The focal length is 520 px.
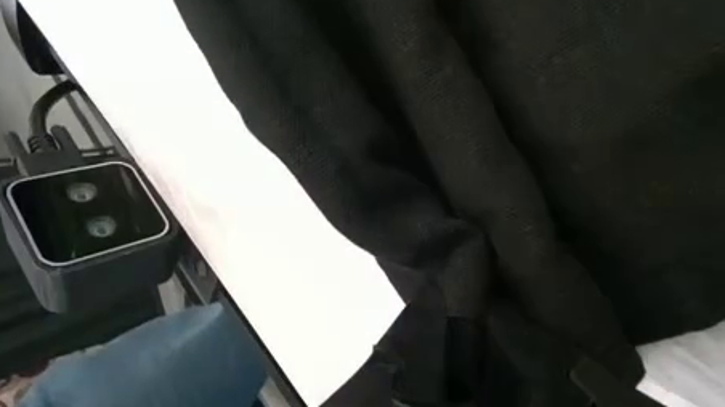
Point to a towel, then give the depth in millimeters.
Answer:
(465, 302), 97 millimeters

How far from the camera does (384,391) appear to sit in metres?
0.062

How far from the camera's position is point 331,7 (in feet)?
0.413

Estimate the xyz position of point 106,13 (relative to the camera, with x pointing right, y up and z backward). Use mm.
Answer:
(-96, 72, -207)

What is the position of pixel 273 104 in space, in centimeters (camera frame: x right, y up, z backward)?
(-2.1, 2.4, -13.0)

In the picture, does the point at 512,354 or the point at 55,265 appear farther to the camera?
the point at 55,265

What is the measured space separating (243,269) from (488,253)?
9.7 centimetres

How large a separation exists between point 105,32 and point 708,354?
0.224 meters

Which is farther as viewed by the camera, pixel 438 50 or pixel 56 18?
pixel 56 18

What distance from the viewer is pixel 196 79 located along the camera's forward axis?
174 millimetres

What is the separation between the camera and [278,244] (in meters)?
0.162

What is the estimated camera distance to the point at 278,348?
6.82 inches

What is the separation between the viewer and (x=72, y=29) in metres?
0.230

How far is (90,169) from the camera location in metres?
0.218

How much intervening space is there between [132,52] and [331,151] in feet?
0.378

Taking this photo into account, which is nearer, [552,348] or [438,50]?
[552,348]

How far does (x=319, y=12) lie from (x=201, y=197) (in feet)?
0.288

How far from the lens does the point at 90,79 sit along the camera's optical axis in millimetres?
228
